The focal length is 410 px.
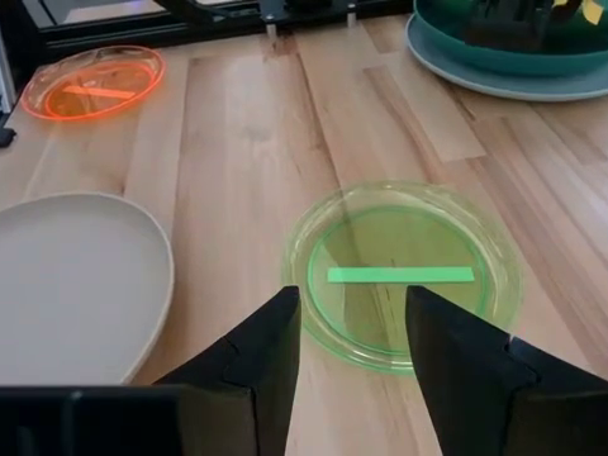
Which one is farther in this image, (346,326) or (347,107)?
(347,107)

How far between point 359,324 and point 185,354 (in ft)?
0.355

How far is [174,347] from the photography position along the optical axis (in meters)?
0.258

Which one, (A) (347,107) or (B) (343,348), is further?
(A) (347,107)

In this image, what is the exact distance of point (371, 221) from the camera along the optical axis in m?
0.309

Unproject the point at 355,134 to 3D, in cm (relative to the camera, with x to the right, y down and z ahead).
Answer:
(4.8, -8.6, 38.1)

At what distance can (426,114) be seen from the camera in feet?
1.285

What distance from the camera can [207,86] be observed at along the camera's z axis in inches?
18.14

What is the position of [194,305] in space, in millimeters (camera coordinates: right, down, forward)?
(-73, 52, 277)

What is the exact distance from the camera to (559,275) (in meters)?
0.264

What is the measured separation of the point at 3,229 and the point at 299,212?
22.3 centimetres

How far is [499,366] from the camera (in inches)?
2.50

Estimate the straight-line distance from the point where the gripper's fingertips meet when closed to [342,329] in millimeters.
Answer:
152

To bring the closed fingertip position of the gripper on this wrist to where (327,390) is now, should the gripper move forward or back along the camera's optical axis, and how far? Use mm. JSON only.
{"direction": "forward", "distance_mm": 122}

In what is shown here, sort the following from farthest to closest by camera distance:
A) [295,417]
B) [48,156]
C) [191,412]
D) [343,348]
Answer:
[48,156] > [343,348] > [295,417] > [191,412]

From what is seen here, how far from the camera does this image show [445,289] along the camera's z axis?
266mm

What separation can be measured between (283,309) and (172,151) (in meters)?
0.336

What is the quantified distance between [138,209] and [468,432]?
27.3 cm

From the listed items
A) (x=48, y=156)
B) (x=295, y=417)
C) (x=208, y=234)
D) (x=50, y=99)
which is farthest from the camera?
(x=50, y=99)

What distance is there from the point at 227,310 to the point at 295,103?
0.242 m

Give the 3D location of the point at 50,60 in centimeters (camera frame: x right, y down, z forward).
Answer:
(-31.9, -21.1, 52.8)

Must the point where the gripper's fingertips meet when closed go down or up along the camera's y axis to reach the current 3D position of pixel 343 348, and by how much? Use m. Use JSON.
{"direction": "down", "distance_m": 0.053}

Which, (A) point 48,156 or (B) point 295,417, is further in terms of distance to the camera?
(A) point 48,156

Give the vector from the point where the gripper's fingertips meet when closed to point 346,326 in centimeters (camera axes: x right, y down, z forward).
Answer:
(1.2, 4.2, 14.7)

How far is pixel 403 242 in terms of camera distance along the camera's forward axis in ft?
0.964

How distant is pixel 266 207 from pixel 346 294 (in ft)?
0.338

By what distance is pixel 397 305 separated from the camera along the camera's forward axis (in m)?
0.262
